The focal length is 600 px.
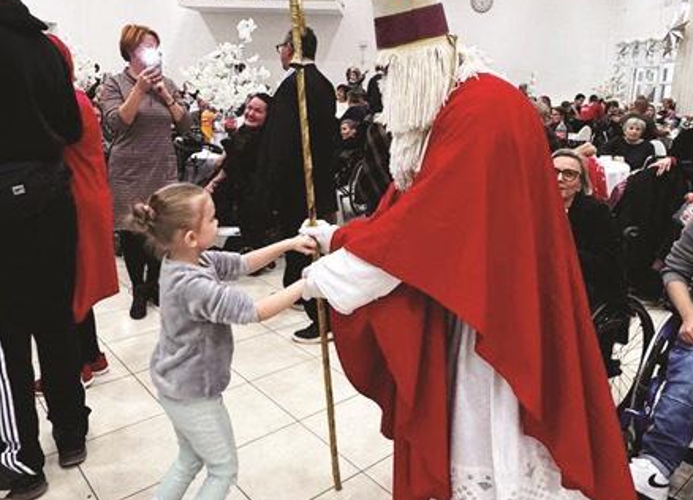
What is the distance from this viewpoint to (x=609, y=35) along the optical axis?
1307 cm

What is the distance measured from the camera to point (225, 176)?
4.70m

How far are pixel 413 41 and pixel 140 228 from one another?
80 cm

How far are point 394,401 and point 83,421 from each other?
4.23 feet

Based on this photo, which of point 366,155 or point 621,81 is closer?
point 366,155

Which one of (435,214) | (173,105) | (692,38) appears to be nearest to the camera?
(435,214)

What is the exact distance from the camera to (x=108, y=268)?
2372 millimetres

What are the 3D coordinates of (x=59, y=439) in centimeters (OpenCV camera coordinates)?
(-104, 68, 221)

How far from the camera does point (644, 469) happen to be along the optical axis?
1792 millimetres

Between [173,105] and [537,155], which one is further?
[173,105]

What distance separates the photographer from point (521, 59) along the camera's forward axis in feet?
43.5

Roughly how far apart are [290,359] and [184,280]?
1.79 m

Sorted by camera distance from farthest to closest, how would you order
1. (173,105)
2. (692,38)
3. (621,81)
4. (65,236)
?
(621,81), (692,38), (173,105), (65,236)

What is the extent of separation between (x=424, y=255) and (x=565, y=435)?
1.90ft

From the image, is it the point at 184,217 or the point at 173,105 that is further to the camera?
the point at 173,105

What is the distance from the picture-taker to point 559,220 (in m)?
1.42

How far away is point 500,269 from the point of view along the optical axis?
1.35m

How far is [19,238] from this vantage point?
189cm

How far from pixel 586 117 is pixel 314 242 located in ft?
29.3

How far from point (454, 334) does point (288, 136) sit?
2165 millimetres

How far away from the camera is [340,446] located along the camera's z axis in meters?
2.35

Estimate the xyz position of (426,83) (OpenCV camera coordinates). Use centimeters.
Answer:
(19, -39, 142)

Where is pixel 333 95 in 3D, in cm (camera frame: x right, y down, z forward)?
(-7, -90, 356)
